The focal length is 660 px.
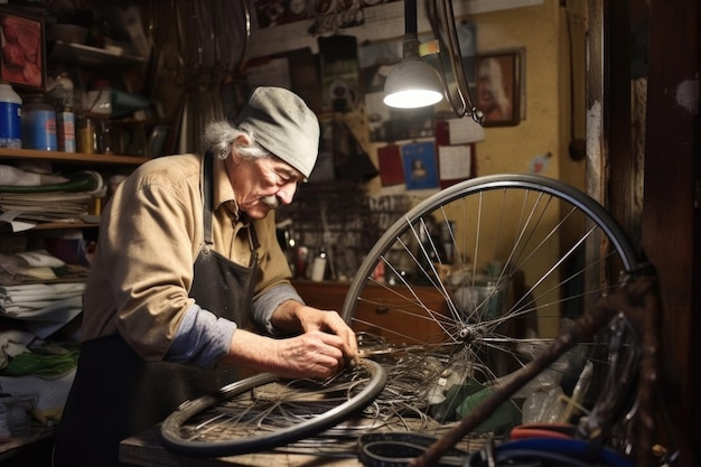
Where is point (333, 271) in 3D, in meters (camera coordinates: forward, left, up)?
(3.44, 0.09, -0.20)

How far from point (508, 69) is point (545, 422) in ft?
6.80

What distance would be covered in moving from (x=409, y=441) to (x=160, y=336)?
62 centimetres

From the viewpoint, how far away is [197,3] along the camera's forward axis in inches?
142

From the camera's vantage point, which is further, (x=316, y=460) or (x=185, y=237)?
(x=185, y=237)

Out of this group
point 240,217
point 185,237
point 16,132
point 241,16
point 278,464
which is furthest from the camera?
point 241,16

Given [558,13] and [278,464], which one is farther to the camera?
[558,13]

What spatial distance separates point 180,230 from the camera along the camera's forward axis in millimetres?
1689

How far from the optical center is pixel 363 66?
341 cm

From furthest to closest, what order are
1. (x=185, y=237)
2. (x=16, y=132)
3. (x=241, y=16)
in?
(x=241, y=16) → (x=16, y=132) → (x=185, y=237)

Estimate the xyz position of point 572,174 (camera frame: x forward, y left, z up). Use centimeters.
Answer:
(308, -104, 28)

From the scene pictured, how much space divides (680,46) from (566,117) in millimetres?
1706

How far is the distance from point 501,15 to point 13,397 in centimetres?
268

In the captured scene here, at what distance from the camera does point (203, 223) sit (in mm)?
1872

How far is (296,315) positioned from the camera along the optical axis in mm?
2041

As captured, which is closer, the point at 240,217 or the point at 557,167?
the point at 240,217

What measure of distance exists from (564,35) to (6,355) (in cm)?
282

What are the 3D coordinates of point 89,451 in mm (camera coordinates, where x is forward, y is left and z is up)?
(1824, 722, -603)

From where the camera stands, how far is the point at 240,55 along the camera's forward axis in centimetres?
364

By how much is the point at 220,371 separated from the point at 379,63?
1951 mm

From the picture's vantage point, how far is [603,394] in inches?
41.9

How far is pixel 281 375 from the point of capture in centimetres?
162

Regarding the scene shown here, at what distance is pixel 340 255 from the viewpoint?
346 cm
